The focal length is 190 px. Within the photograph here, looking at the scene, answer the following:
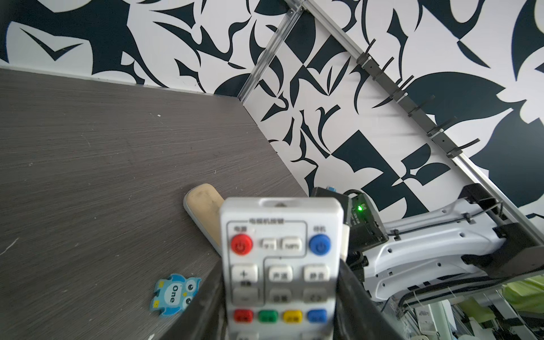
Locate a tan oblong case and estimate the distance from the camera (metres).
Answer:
(206,205), 0.405 metres

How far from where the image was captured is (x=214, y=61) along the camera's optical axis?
68.7 centimetres

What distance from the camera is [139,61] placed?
1.733 feet

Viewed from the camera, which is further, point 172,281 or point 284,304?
point 172,281

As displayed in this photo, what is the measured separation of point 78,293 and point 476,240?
0.538 meters

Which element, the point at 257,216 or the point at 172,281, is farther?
the point at 172,281

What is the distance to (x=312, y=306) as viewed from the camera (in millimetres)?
77

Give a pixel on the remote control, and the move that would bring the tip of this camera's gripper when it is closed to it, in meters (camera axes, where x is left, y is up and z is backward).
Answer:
(280, 259), offset (-0.002, 0.016, 0.021)

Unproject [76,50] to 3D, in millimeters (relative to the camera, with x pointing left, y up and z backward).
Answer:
(458, 236, -429)

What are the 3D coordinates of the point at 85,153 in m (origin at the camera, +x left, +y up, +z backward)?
(0.366, 0.016, -0.358)

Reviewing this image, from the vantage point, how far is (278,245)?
7.2 centimetres

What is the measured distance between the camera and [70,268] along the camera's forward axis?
265 millimetres

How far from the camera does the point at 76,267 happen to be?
26.9cm

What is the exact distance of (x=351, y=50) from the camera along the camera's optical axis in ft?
2.097

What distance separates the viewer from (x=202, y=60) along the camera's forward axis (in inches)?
25.71

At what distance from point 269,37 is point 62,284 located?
845mm

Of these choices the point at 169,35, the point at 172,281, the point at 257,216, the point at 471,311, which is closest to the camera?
the point at 257,216

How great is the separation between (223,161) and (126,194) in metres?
0.258

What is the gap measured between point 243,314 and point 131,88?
64.0 cm
